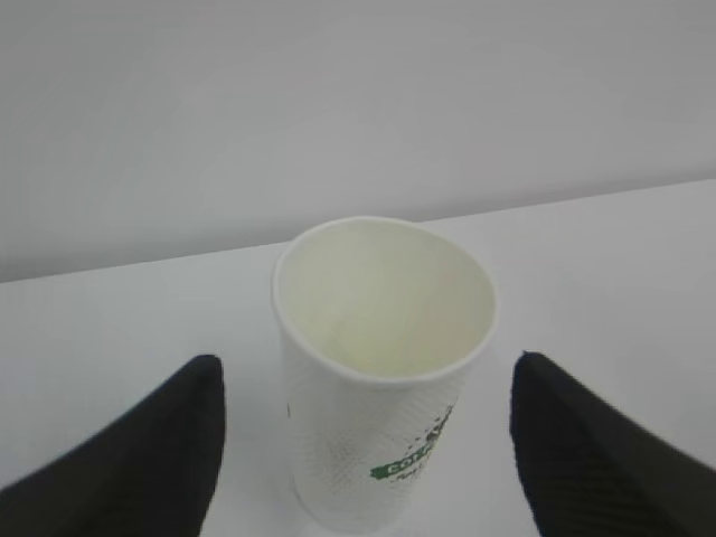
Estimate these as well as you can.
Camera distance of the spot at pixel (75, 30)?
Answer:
29.0 centimeters
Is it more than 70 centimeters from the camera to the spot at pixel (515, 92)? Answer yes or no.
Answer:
no
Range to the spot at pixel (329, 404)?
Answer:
17.9 centimeters
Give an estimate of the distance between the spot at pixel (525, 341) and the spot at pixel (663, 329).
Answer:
10.2 centimeters
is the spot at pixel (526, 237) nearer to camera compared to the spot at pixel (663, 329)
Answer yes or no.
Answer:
no
